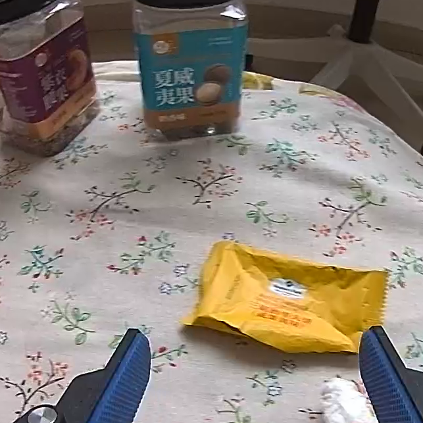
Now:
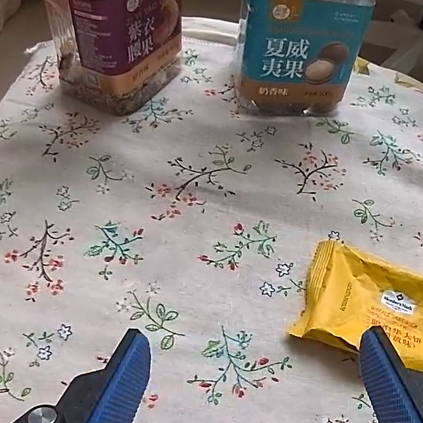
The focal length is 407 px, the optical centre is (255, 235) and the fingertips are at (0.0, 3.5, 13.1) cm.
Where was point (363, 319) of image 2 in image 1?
[250, 305]
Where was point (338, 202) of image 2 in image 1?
[232, 207]
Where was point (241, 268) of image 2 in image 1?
[143, 272]
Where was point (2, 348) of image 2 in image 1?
out of view
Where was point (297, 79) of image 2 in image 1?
[190, 103]
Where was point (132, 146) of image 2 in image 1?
[56, 181]
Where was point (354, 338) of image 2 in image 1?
[238, 322]
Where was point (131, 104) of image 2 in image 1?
[56, 145]
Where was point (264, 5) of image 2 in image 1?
[146, 44]
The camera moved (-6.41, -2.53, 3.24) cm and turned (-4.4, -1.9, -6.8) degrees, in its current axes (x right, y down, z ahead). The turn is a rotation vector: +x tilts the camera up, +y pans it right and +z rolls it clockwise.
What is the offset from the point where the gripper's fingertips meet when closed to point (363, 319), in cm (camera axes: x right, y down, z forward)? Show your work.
Match in image 1: (250, 305)
Lens distortion: small
Without the rotation = (250, 305) rotated by (4.4, 1.9, 6.8) degrees = (257, 273)
Shift in x = 257 - 363 = -106 px
Pixels from centre = 257 - 255 = 2 px
Depth = (focal length * move right - pixels from centre * move ahead) / shift = (407 * (-6.41) - 2 * 3.24) / (-106) = (-2608.87 - 6.48) / (-106) = -2615.35 / (-106) = 24.7 cm
Right of the camera ~ 6.8 cm
Down from the camera ~ 5.3 cm
From the fingertips = (right, down, depth) - fingertips = (6.8, 5.3, 24.7) - (0.0, 3.5, 13.1) = (6.8, 1.8, 11.6) cm
Between the fingers? no
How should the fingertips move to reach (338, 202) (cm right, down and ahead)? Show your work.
Match in image 1: (232, 207)
Lens distortion: small
Without the rotation = (232, 207) rotated by (4.4, 1.9, 6.8) degrees = (251, 174)
Shift in x = 251 - 338 = -87 px
Pixels from centre = 251 - 255 = -4 px
Depth = (focal length * move right - pixels from centre * move ahead) / shift = (407 * (-6.41) - (-4) * 3.24) / (-87) = (-2608.87 - (-12.96)) / (-87) = -2595.91 / (-87) = 29.8 cm
Right of the camera = (x - centre x) * depth / focal length = (338 - 255) * 29.8 / 407 = 6.1 cm
Down from the camera = (y - centre y) * depth / focal length = (202 - 235) * 29.8 / 407 = -2.4 cm
From the fingertips = (right, down, depth) - fingertips = (6.1, -2.4, 29.8) - (0.0, 3.5, 13.1) = (6.1, -5.9, 16.7) cm
Between the fingers? no
